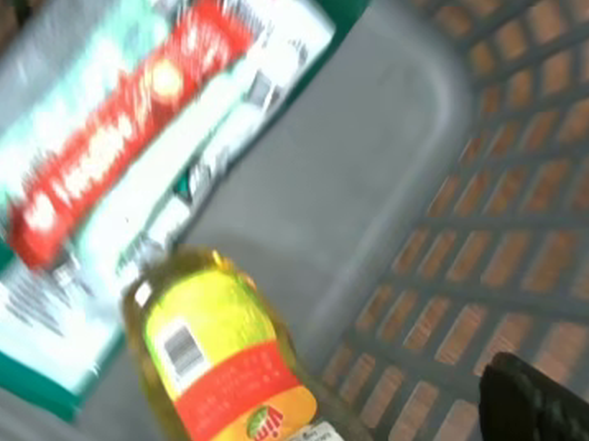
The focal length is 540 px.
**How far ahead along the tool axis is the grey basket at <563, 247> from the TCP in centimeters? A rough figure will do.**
9

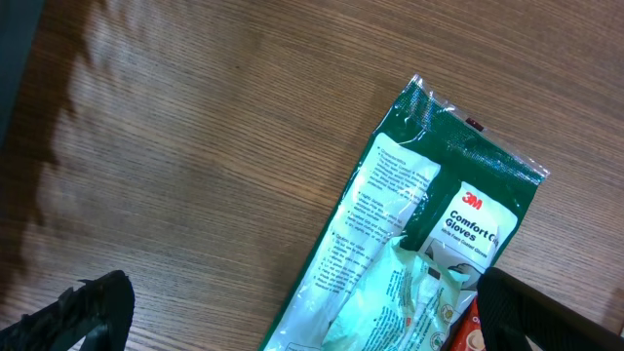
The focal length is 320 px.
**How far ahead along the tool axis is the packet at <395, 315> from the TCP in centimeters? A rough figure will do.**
7

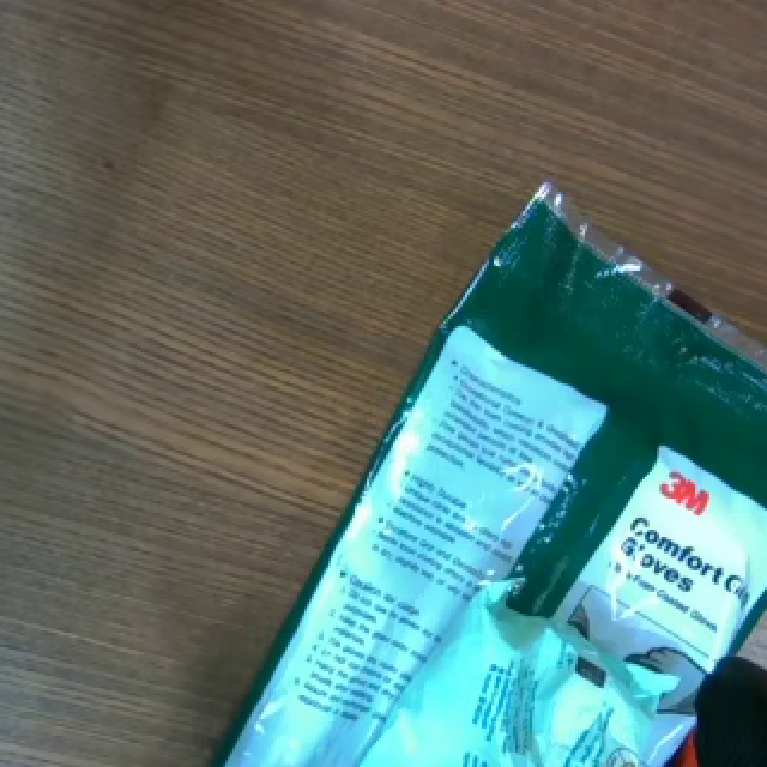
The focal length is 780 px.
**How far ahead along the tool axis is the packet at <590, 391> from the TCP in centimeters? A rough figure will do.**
14

